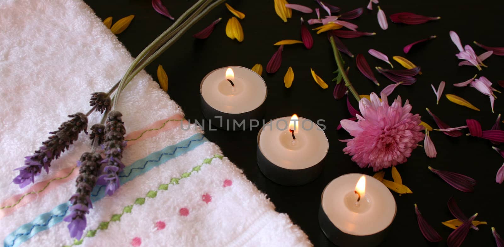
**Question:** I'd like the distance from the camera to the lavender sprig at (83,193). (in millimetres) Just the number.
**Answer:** 286

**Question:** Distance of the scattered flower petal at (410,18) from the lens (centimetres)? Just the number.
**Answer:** 41.8

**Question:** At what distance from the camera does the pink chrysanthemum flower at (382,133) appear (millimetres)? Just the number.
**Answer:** 320

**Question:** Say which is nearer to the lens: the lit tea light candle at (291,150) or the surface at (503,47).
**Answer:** lit tea light candle at (291,150)

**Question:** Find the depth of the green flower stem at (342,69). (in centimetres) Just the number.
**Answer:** 37.4

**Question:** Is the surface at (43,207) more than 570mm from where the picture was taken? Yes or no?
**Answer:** no

